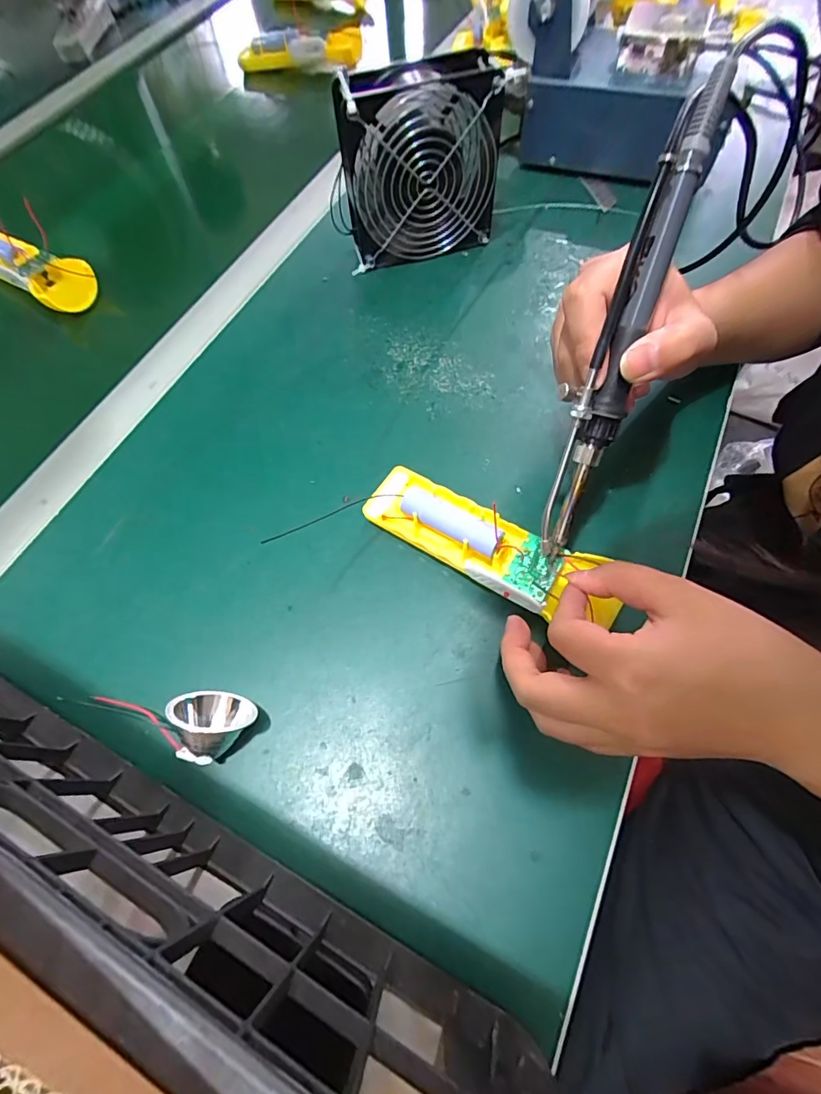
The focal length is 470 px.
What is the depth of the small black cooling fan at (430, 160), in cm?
38.2
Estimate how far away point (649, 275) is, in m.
0.203
